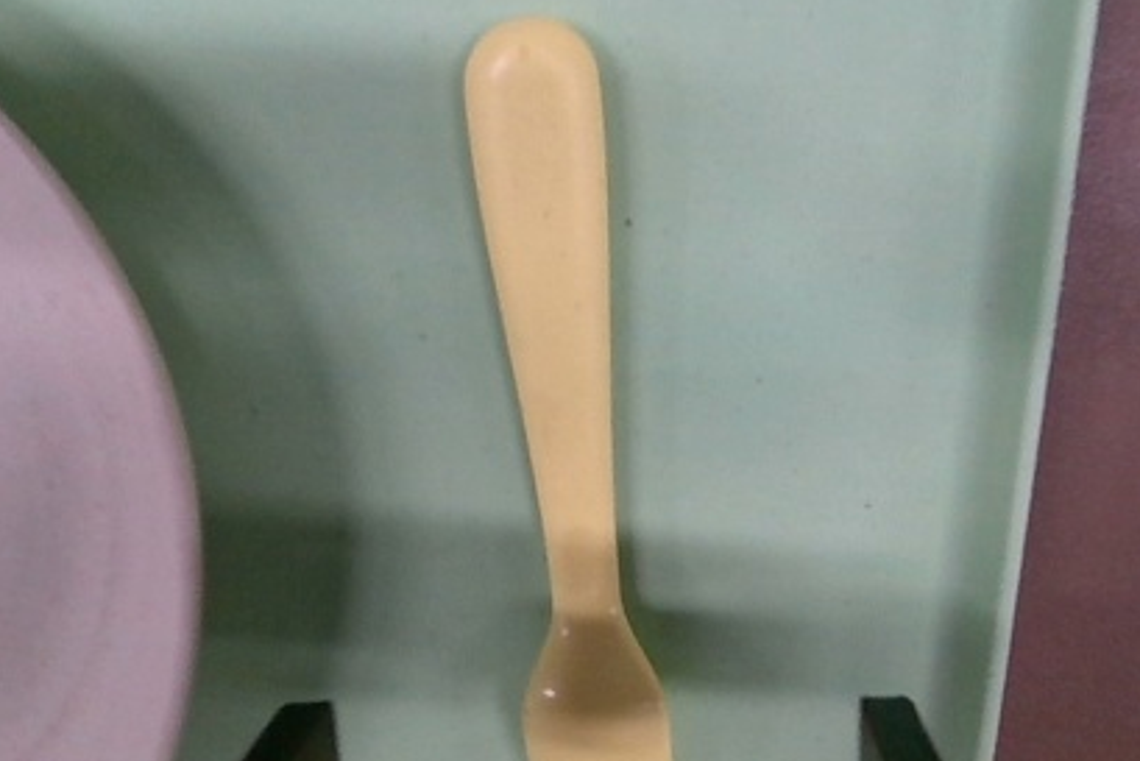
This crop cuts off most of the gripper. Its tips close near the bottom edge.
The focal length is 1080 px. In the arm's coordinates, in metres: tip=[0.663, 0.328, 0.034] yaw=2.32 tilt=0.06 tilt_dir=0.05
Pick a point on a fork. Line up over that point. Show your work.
Fork: at (592, 712)
Where the gripper would land: (611, 664)
Gap right in the picture: about -0.004 m
Gap up in the picture: about -0.009 m
Picture right, in the arm's axes = (cos(yaw), sin(yaw)) = (cos(2.32), sin(2.32)) = (-0.681, 0.732)
Picture up, in the arm's axes = (-sin(yaw), cos(yaw)) = (-0.732, -0.681)
Move = gap right * picture right + gap up * picture up = -0.004 * (-0.681, 0.732) + (-0.009) * (-0.732, -0.681) = (0.009, 0.003) m
New position = tip + move = (0.663, 0.328) + (0.009, 0.003) = (0.672, 0.331) m
Distance to move = sqrt(0.009^2 + 0.003^2) = 0.009 m
Lined up to begin with (within 0.02 m)? 0.009 < 0.02, so yes
